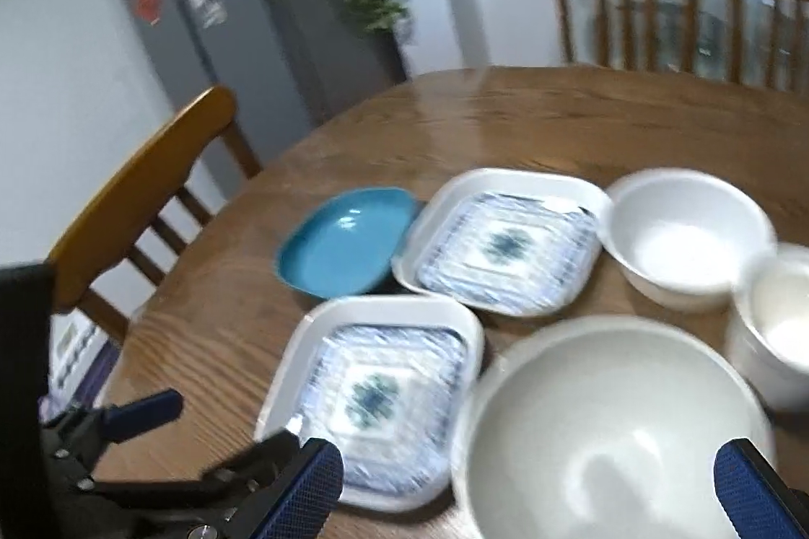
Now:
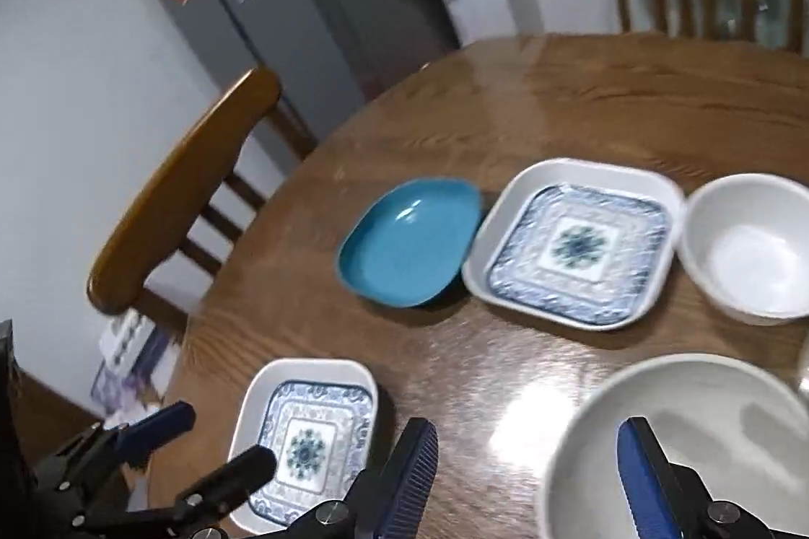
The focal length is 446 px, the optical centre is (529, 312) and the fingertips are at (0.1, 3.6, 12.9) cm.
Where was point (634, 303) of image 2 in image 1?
[561, 293]
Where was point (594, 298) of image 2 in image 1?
[521, 291]
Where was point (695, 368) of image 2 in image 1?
[617, 338]
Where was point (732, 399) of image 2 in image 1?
[657, 365]
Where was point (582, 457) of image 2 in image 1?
[503, 429]
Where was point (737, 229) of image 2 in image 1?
[661, 222]
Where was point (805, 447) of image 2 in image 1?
[735, 403]
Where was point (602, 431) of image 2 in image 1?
[523, 401]
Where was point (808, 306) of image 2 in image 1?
[731, 282]
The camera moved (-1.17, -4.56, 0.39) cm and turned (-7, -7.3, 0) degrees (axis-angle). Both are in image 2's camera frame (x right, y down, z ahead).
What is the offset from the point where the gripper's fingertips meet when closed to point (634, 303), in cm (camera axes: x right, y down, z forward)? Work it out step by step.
Match in image 1: (561, 293)
Lens distortion: small
With the camera's turn undone = (561, 293) rotated by (7, 7.3, 0) degrees = (620, 237)
Disparity in y = 237 - 303 = -66 px
Pixels from centre = 237 - 312 = -75 px
Depth = (focal length × move down - pixels from centre × move ahead) / disparity = (446 × (-4.56) - (-75) × 0.39) / (-66) = (-2033.76 - (-29.25)) / (-66) = -2004.51 / (-66) = 30.4 cm
Right of the camera ≈ 7.3 cm
Down from the camera ≈ -0.7 cm
Offset = (right, down, depth) - fingertips = (7.3, -0.7, 30.4) - (0.1, 3.6, 12.9) = (7.2, -4.3, 17.5) cm
Would the fingertips close on that exact spot? no
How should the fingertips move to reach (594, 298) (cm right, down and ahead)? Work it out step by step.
Match in image 1: (521, 291)
Lens distortion: small
With the camera's turn undone = (521, 291) rotated by (7, 7.3, 0) degrees = (578, 235)
Disparity in y = 235 - 298 = -63 px
Pixels from centre = 235 - 312 = -77 px
Depth = (focal length × move down - pixels from centre × move ahead) / disparity = (446 × (-4.56) - (-77) × 0.39) / (-63) = (-2033.76 - (-30.03)) / (-63) = -2003.73 / (-63) = 31.8 cm
Right of the camera = (x - centre x) × depth / focal length = (594 - 529) × 31.8 / 446 = 4.6 cm
Down from the camera = (y - centre y) × depth / focal length = (298 - 312) × 31.8 / 446 = -1.0 cm
Offset = (right, down, depth) - fingertips = (4.6, -1.0, 31.8) - (0.1, 3.6, 12.9) = (4.5, -4.6, 18.9) cm
Would the fingertips close on that exact spot? no
